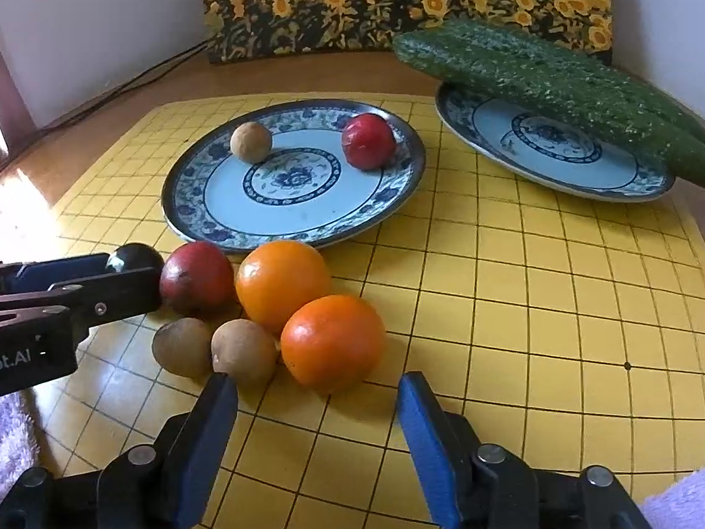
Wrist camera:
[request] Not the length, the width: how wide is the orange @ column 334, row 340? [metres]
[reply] 0.033 m.
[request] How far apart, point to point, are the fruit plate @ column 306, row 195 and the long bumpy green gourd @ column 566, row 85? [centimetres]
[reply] 17.3 cm.
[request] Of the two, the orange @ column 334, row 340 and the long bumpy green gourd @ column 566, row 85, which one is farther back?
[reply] The long bumpy green gourd.
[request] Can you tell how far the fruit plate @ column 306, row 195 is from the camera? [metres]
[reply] 0.198 m.
